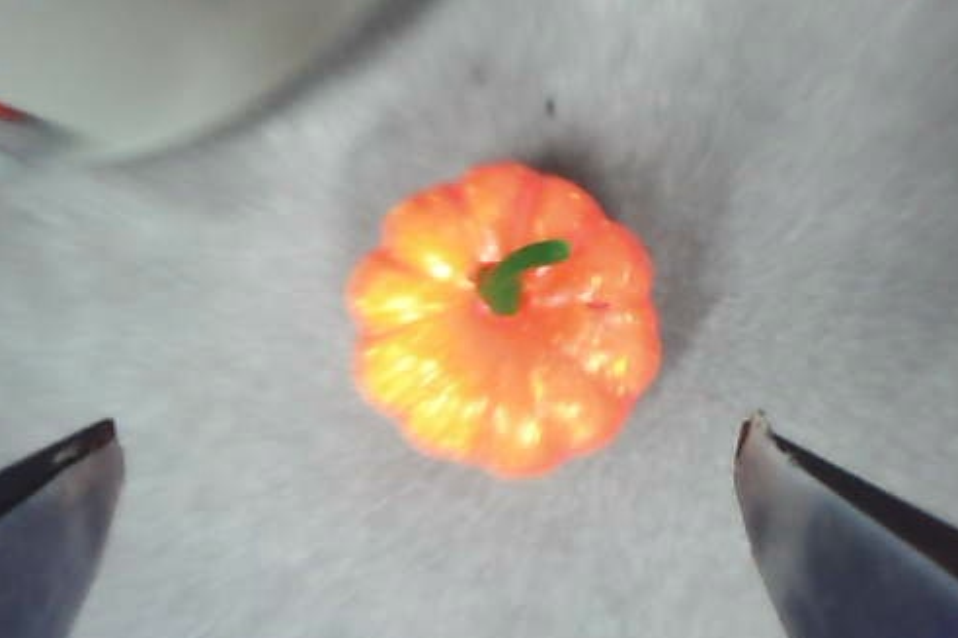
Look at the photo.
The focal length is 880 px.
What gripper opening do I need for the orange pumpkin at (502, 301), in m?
roughly 0.076 m

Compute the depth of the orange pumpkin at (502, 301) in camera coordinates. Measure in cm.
I'd say 21.0 cm.

